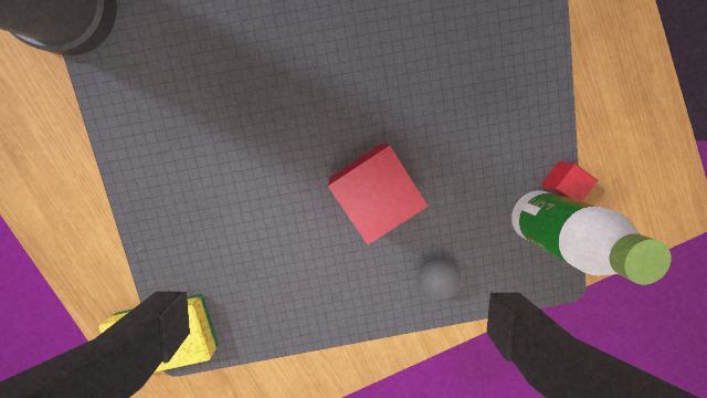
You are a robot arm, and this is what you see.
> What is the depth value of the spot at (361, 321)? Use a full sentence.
The spot at (361, 321) is at a depth of 14 inches.
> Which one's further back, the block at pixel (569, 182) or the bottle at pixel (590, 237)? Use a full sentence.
Of the pair the block at pixel (569, 182) and the bottle at pixel (590, 237), the one farther out is the block.
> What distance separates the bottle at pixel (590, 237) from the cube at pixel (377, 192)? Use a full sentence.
The straight-line distance between the bottle at pixel (590, 237) and the cube at pixel (377, 192) is 6 inches.
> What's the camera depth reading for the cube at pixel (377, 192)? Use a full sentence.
The distance from the camera to the cube at pixel (377, 192) is 11 inches.
